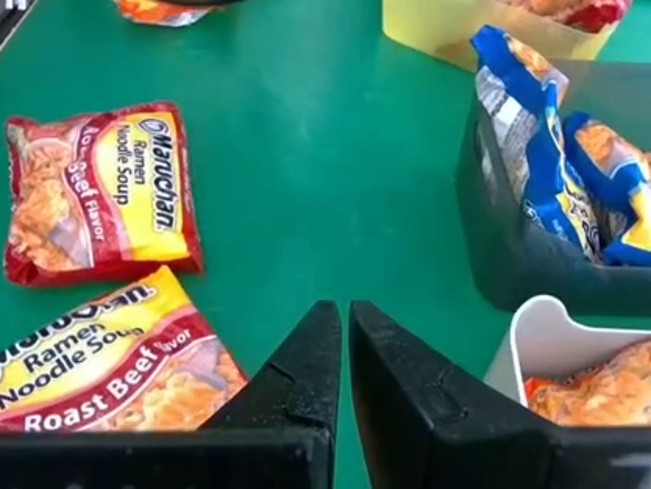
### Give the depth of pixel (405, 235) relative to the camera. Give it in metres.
0.329m

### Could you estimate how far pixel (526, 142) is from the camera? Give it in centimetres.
24.2cm

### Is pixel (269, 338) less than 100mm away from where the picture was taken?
no

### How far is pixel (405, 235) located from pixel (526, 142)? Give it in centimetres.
10.6cm

